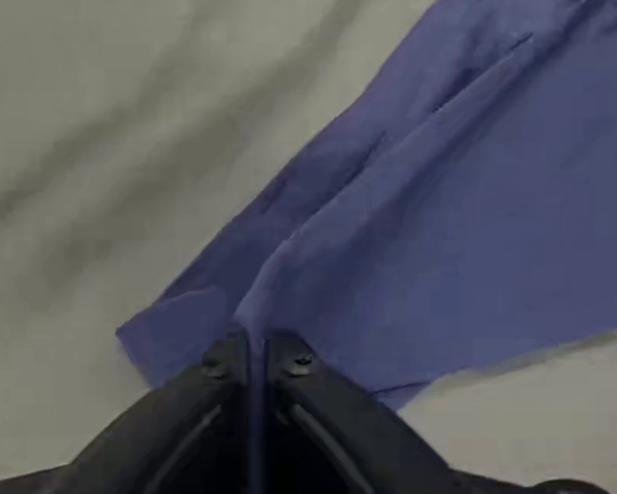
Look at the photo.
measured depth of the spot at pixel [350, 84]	19.5 cm
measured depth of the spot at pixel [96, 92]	15.8 cm
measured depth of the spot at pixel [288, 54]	18.5 cm
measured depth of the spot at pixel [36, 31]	15.7 cm
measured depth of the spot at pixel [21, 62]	15.2 cm
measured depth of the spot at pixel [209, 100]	17.2 cm
